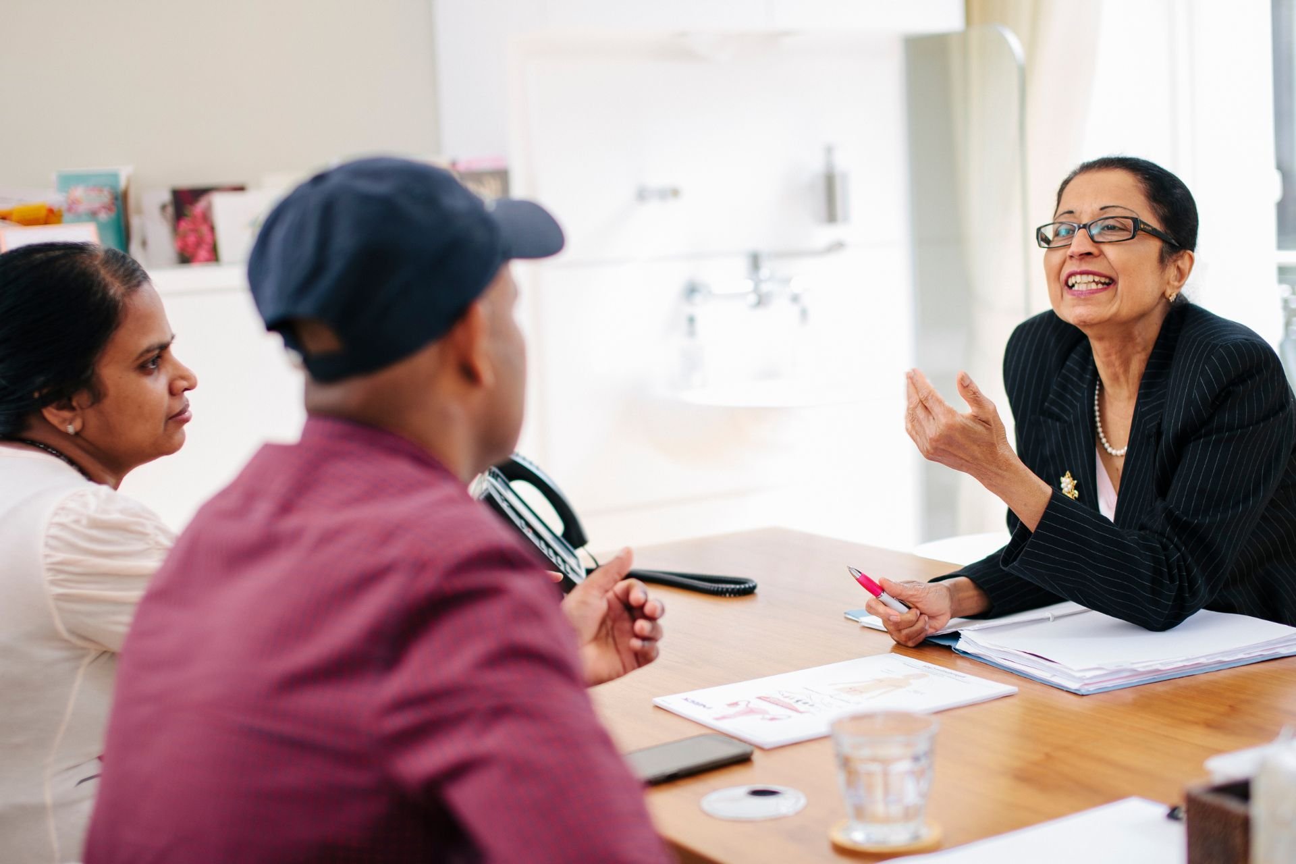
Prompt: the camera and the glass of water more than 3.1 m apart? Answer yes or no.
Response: no

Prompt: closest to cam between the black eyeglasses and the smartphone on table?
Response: the smartphone on table

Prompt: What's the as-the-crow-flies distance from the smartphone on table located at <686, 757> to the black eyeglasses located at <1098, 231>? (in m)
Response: 0.89 m

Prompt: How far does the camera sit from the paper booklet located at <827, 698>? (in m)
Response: 1.80 m

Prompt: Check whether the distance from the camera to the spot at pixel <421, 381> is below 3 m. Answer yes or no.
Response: yes

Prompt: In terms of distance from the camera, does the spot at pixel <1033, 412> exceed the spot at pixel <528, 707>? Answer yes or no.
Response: yes

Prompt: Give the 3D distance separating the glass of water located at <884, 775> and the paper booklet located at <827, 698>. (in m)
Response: 0.33 m

